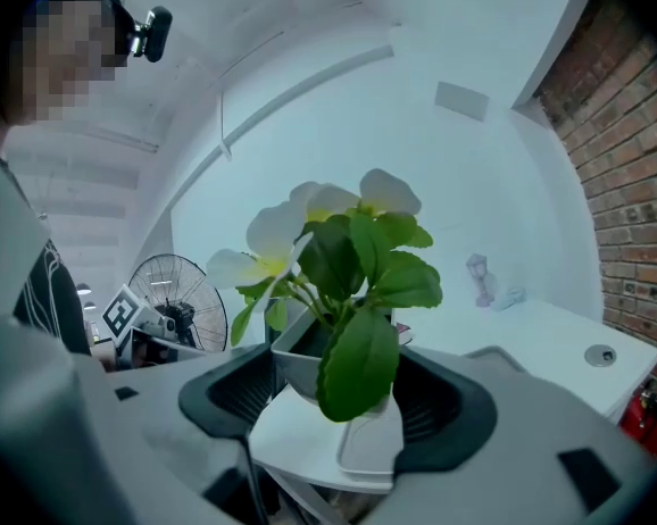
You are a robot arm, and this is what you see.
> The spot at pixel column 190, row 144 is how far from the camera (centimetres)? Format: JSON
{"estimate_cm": 111.3}
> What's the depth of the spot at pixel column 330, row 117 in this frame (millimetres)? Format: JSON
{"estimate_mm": 707}
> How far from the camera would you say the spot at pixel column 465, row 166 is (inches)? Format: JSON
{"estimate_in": 20.1}
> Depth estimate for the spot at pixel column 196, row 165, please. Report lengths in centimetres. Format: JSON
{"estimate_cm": 106.2}
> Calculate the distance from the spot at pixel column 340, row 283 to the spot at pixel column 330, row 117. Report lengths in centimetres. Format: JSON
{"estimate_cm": 96.2}
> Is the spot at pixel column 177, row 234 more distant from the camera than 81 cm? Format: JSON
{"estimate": true}
